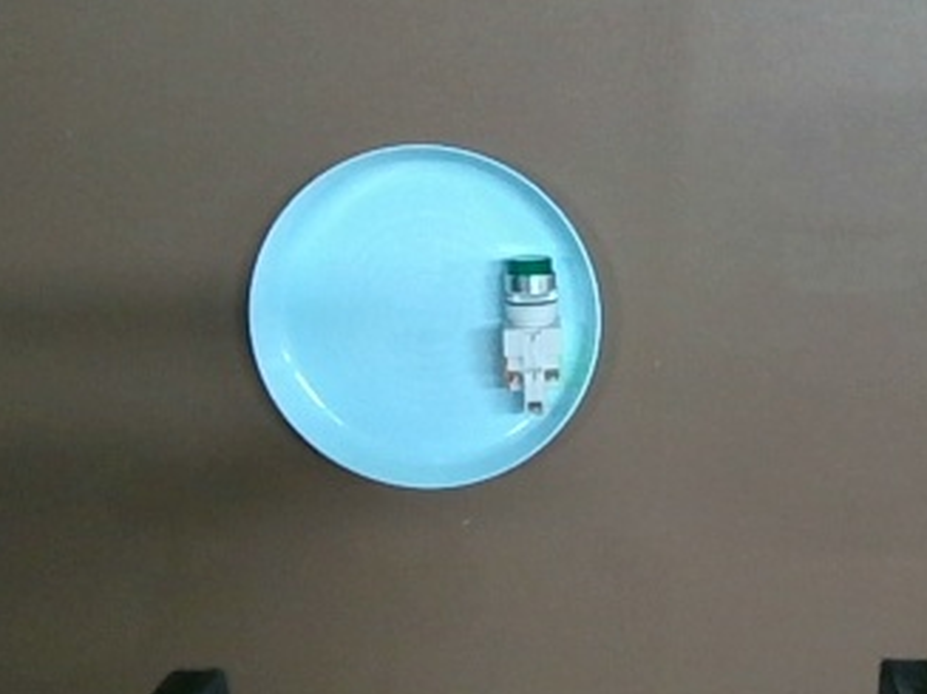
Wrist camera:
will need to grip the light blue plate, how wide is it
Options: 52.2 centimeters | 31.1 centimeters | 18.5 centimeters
18.5 centimeters
